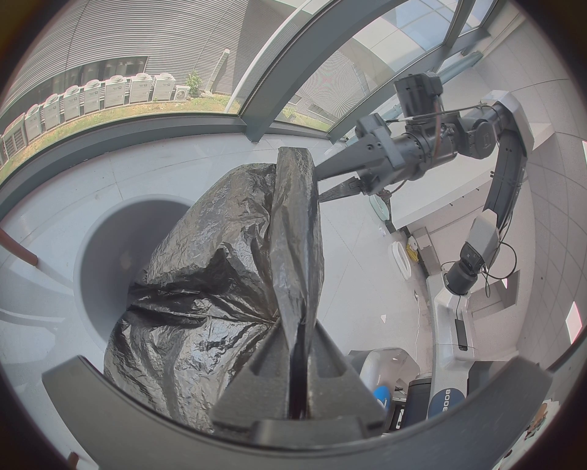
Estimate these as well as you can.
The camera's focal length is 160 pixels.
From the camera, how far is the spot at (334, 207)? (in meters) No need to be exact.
1.07

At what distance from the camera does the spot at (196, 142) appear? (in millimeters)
536

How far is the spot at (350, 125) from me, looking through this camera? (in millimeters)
1690

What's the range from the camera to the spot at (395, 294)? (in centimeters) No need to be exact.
122

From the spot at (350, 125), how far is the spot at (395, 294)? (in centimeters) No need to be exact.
198

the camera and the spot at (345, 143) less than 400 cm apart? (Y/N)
Y

